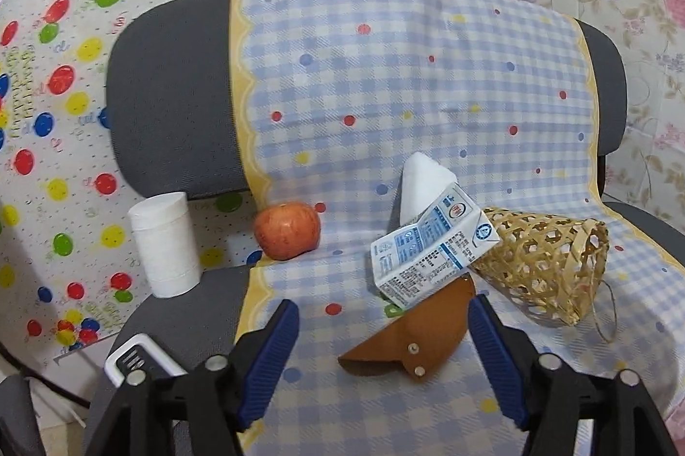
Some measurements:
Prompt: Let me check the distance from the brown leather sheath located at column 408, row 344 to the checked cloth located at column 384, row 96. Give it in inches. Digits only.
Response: 10.6

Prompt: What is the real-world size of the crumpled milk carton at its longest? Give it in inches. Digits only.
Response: 4.2

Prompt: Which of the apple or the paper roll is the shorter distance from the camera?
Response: paper roll

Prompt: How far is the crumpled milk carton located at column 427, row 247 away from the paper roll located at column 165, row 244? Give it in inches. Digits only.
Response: 10.5

